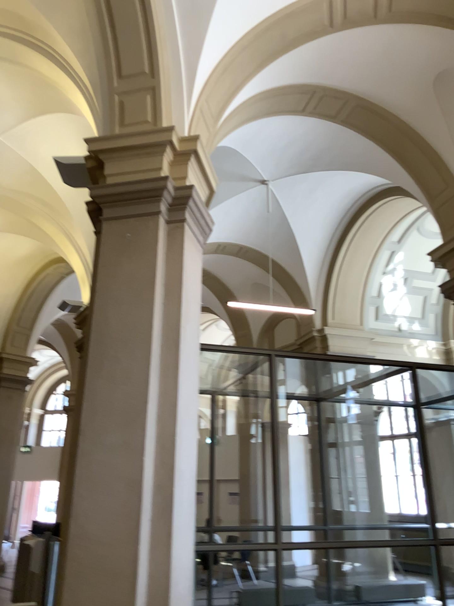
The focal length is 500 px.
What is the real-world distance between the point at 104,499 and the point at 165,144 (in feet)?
10.0

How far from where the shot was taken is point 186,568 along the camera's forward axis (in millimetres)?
3662

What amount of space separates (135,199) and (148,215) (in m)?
0.21

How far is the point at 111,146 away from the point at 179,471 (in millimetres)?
2930

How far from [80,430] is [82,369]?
1.62 feet

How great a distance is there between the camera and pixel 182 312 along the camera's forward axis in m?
4.30

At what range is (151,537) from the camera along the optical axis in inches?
141

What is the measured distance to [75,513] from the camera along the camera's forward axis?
143 inches

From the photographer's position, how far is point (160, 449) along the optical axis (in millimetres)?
3812

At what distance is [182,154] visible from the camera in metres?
4.68

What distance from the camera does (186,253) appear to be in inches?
181

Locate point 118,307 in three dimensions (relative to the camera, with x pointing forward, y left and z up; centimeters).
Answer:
(414, 91, -5)

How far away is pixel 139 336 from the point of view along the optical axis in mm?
4020

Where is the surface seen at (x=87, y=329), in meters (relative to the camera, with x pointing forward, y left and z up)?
(4.21, 1.18, -0.23)

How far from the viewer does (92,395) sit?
3.95 meters

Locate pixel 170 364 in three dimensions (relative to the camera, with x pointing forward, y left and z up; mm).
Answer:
(4070, 469, -512)
